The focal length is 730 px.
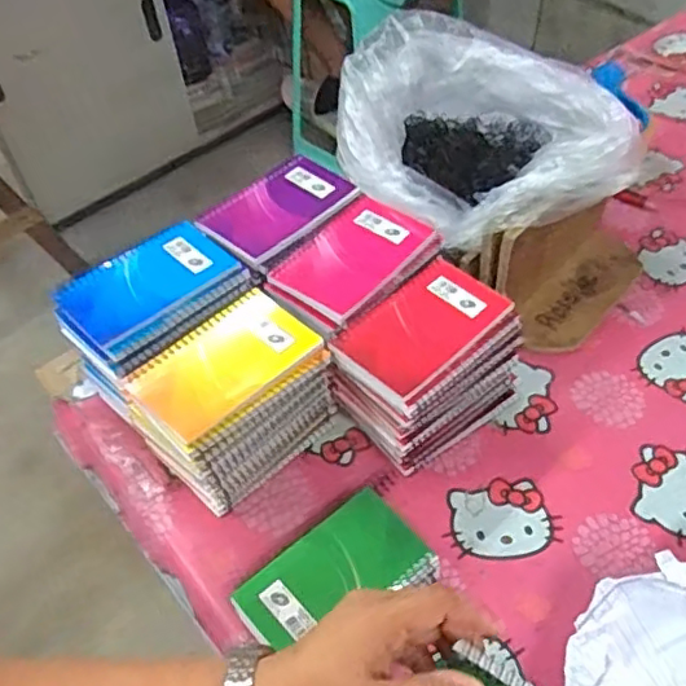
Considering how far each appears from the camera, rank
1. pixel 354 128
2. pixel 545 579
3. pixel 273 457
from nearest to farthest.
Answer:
pixel 545 579, pixel 273 457, pixel 354 128

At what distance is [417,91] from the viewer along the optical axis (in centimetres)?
78.9

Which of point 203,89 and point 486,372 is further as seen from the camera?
point 203,89

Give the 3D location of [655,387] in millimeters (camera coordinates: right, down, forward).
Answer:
(295, 42, 664)

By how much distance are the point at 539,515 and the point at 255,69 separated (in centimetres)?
193.2

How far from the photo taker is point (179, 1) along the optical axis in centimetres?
190.3

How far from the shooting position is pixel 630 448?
624mm

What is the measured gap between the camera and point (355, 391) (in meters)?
0.596

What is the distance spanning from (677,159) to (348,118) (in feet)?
1.405

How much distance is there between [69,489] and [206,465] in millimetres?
1066

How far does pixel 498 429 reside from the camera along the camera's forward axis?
0.648 meters

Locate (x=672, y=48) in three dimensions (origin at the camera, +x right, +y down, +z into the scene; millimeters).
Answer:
(469, -418, 1023)

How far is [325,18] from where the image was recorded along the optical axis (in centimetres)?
176.5

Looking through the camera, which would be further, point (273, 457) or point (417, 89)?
point (417, 89)

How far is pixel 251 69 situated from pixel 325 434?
180.6 cm

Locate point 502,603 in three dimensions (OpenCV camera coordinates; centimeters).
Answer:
(12.3, 20.2, 54.6)

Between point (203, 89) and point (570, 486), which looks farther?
point (203, 89)

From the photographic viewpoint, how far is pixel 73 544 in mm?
1419

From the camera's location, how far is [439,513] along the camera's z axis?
0.598 metres

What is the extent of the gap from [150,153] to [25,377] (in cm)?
66.7

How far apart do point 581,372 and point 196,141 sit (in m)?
1.576

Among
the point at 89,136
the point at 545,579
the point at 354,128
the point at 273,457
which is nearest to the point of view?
the point at 545,579

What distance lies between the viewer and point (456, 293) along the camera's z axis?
60.2cm
